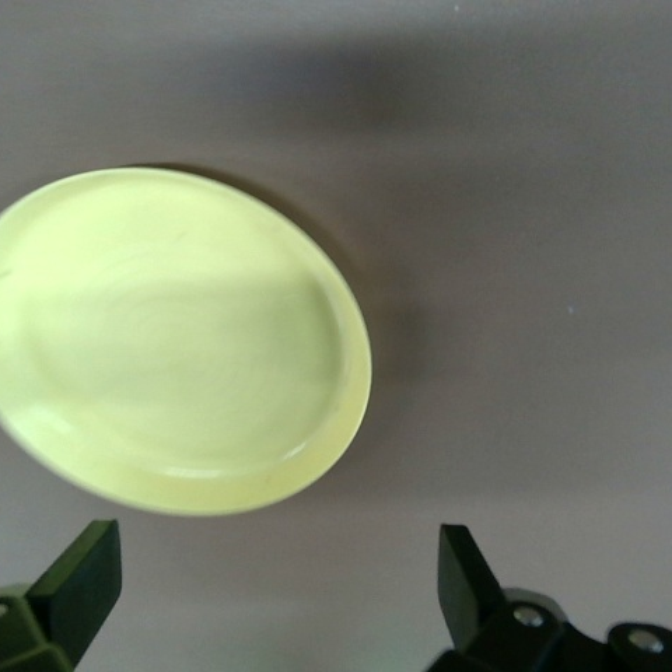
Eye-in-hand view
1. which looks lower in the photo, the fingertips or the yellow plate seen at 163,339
the fingertips
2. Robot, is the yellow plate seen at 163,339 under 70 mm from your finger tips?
no
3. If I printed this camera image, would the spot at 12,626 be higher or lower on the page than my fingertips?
lower
